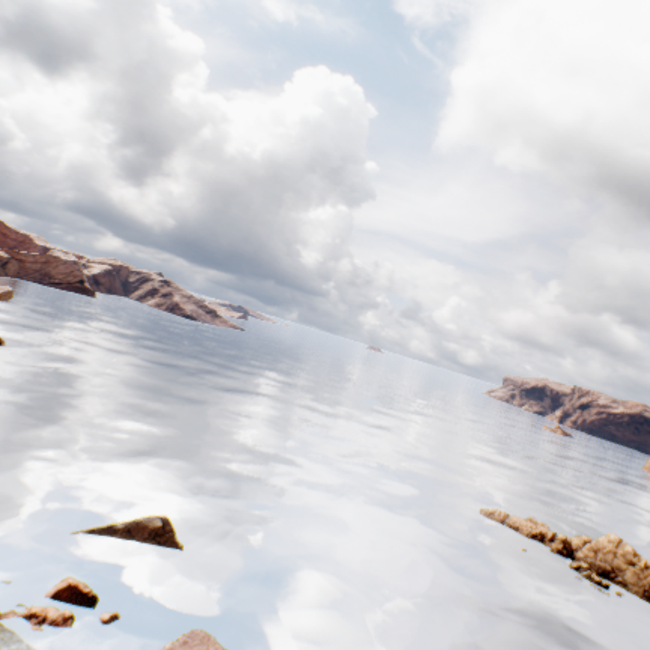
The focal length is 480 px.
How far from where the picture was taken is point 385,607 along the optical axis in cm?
2258

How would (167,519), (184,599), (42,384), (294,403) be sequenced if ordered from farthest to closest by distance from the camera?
(294,403), (42,384), (167,519), (184,599)

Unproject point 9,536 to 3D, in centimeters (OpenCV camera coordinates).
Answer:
(-1145, 764, 2080)

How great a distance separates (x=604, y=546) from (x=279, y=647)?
86.5ft

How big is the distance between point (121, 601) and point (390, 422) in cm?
5504

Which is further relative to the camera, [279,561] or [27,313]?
[27,313]

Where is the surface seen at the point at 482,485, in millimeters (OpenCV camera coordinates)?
(16132, 15804, 48919)

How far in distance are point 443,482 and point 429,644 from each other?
2641 cm

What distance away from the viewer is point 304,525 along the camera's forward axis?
28637mm

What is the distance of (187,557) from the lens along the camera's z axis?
2248 cm

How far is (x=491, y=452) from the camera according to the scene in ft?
230

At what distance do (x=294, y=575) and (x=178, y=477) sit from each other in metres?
10.4

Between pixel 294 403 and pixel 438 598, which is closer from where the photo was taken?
pixel 438 598

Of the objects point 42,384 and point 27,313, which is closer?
point 42,384

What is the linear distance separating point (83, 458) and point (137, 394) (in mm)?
17277

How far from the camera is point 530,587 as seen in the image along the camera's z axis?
28255 millimetres

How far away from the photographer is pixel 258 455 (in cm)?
3892

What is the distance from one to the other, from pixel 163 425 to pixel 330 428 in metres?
20.7

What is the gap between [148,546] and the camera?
22537 mm

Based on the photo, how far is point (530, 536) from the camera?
36912mm

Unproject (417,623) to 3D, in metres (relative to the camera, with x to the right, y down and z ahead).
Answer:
(4.18, 12.53, 21.89)

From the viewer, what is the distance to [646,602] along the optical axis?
100 feet

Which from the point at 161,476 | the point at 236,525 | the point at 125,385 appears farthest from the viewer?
the point at 125,385
